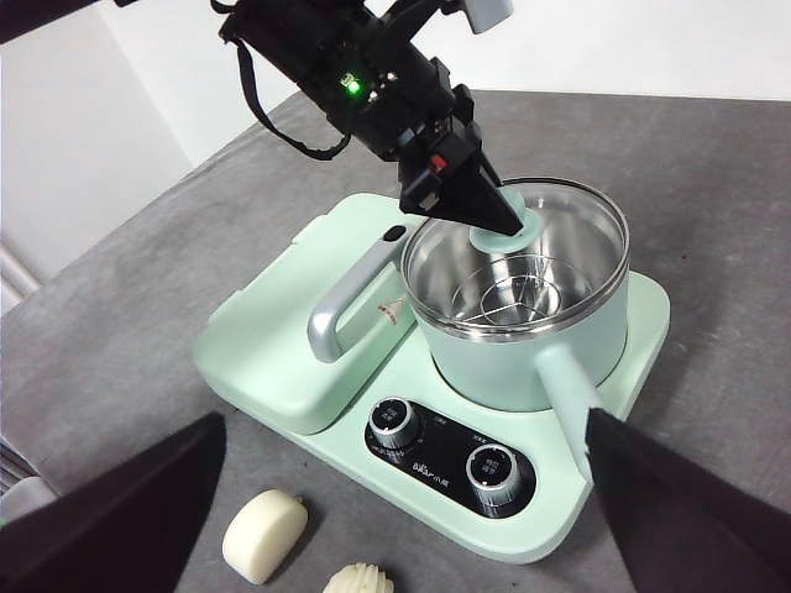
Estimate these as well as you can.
**Question:** what sideways move puts the gripper in line with the steamer located at column 494, row 358 (cm)?
**Answer:** right: 5.7

**Question:** Determine the axial distance between the fingertips and the steamer located at column 494, row 358. (in cm) Just the number.
**Answer:** 21.4

